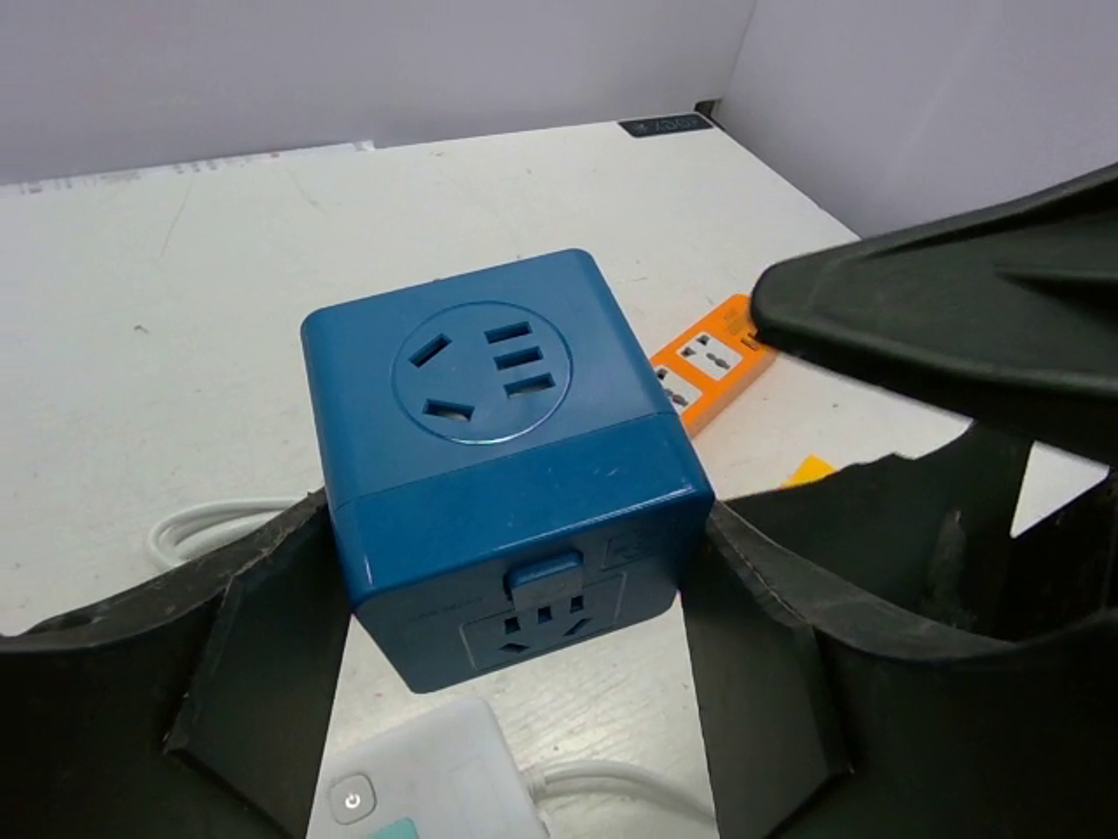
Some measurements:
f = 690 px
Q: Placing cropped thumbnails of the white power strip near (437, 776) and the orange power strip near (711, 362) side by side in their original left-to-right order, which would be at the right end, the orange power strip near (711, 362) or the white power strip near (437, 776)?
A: The orange power strip.
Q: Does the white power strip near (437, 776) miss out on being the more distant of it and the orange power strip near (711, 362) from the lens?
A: Yes.
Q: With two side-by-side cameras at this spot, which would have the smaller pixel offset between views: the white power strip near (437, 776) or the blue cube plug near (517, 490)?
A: The white power strip.
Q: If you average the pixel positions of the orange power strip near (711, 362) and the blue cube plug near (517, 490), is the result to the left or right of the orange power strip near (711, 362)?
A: Left.
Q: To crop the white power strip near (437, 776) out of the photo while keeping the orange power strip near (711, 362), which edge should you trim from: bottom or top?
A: Bottom.
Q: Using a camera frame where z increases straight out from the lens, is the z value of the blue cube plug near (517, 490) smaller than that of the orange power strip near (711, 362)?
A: Yes.
